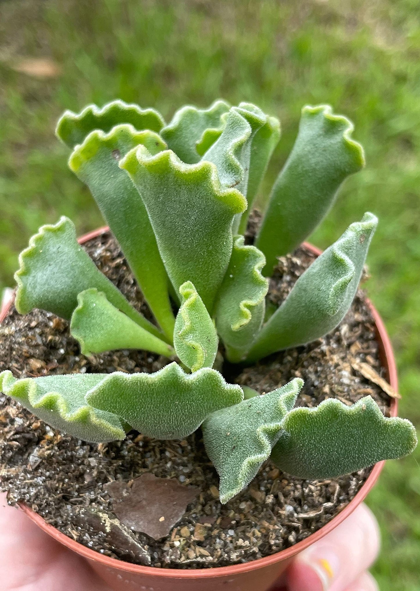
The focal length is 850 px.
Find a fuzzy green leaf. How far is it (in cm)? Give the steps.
Pixel: (127, 210)
Edges: (100, 132), (169, 339)
Size in the image = √((169 - 100)² + (339 - 132)²) = 218 px
True size ≈ 4.2 cm
Distance from the camera = focal length · true size / size in the image = 850 · 4.2 / 218 = 16.4 cm
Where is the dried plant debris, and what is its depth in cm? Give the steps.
Pixel: (151, 503)
Edges: (112, 506), (197, 494)
Size in the image = √((197 - 112)² + (506 - 494)²) = 86 px
True size ≈ 1.6 cm
Distance from the camera = focal length · true size / size in the image = 850 · 1.6 / 86 = 15.8 cm
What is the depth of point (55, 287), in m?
0.157
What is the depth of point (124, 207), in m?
0.162
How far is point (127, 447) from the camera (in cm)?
16.0
